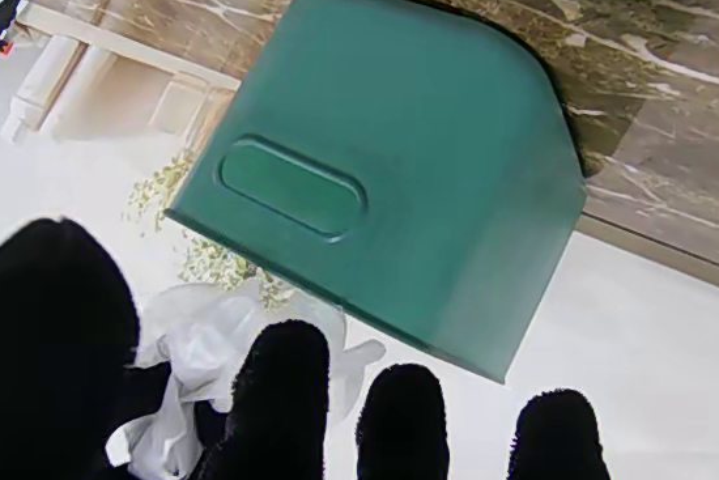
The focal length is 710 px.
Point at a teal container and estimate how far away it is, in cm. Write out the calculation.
Position in the image: (387, 170)
Edges: (332, 301), (478, 22)
Apparent size = √((478 - 332)² + (301 - 22)²) = 315 px
True size ≈ 14.1 cm
Distance = focal length × true size / apparent size = 710 × 14.1 / 315 = 31.8 cm
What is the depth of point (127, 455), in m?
0.324
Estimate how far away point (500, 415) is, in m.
0.650
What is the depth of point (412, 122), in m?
0.318
